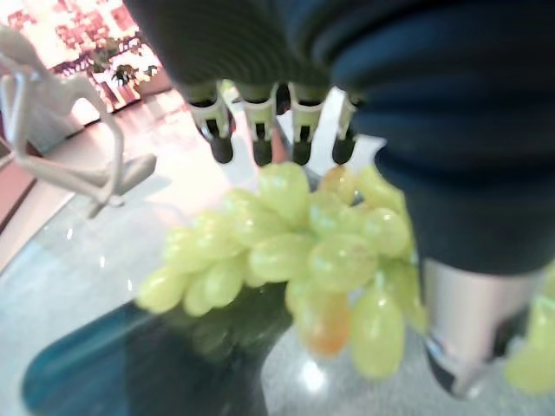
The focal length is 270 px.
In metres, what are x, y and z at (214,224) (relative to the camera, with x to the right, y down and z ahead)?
(-0.033, 0.000, 0.132)

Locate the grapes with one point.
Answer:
(304, 251)

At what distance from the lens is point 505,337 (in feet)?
0.21

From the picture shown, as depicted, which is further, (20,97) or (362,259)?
(20,97)

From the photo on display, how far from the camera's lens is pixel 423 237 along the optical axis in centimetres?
5.9

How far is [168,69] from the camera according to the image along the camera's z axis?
0.08 m

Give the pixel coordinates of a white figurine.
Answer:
(60, 130)

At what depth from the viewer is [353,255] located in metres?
0.11

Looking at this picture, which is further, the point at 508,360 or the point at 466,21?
the point at 508,360

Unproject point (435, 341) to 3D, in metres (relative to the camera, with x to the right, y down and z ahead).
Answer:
(0.037, 0.028, 0.065)

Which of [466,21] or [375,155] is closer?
[466,21]

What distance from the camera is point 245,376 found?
5.70 inches

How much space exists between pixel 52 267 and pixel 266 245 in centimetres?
120.3

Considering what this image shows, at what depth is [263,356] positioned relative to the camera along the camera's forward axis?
14.8cm

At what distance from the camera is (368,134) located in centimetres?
5.8

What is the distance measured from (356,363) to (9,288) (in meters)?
1.38

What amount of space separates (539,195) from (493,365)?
0.04m

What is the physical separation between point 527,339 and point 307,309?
0.219 feet

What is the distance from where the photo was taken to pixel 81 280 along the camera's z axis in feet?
2.81
